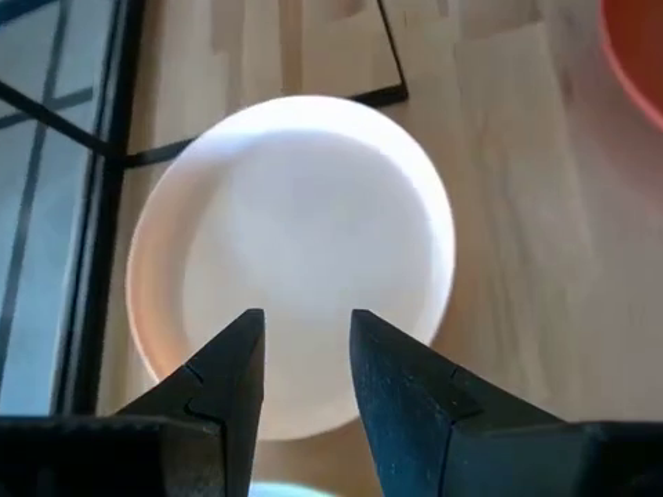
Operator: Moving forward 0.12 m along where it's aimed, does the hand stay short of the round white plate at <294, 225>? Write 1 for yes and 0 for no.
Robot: 1
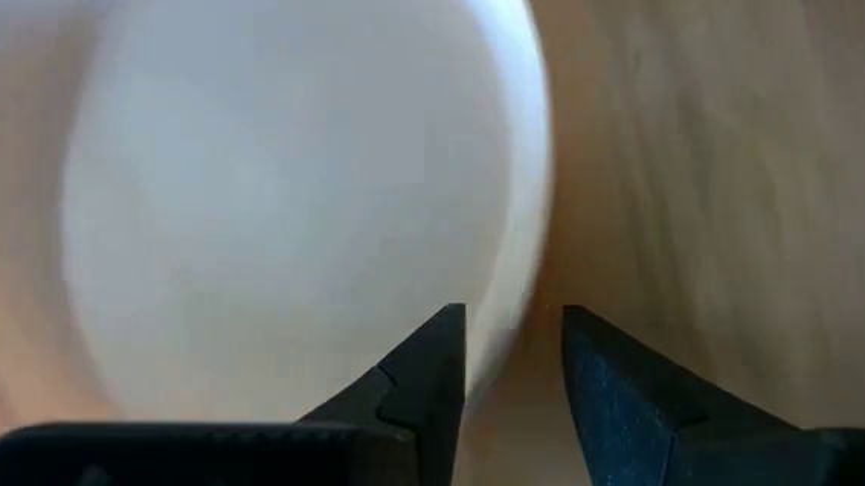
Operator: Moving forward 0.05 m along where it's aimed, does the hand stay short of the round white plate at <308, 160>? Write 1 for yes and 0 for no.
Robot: 0
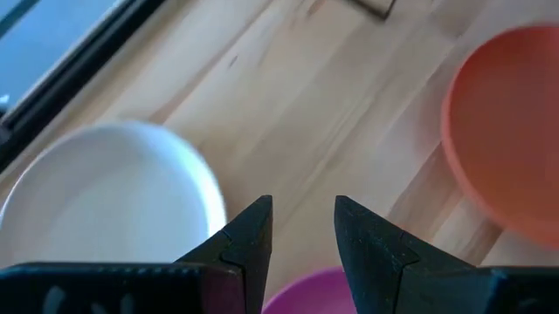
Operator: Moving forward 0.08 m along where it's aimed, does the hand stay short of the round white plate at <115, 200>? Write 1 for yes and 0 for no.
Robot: 1
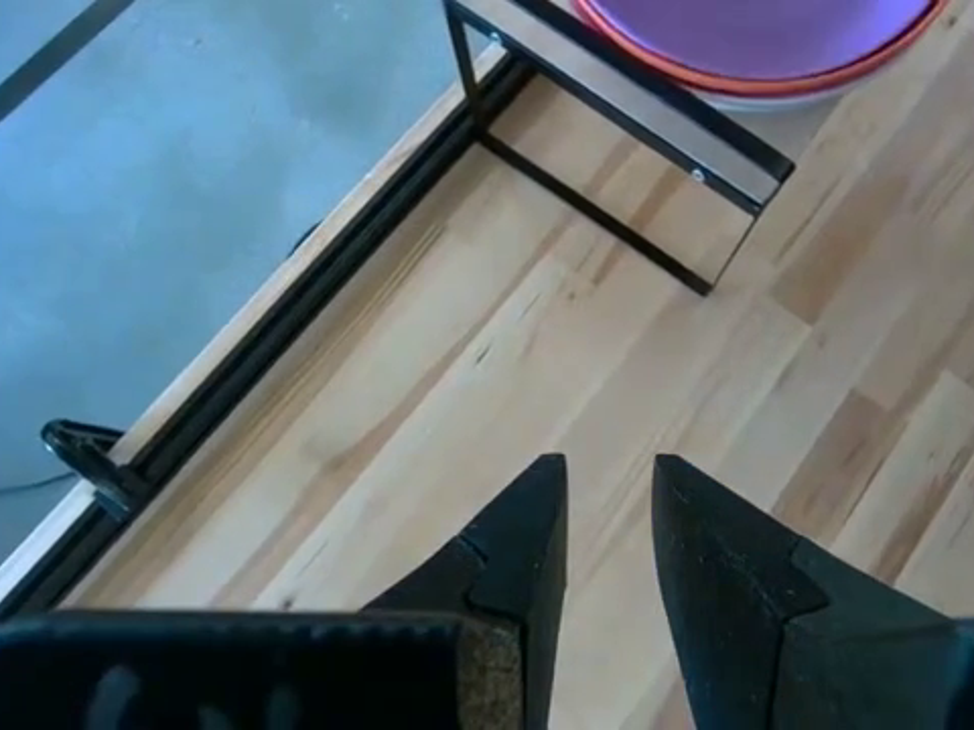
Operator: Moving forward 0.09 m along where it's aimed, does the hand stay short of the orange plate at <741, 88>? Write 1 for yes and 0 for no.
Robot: 1
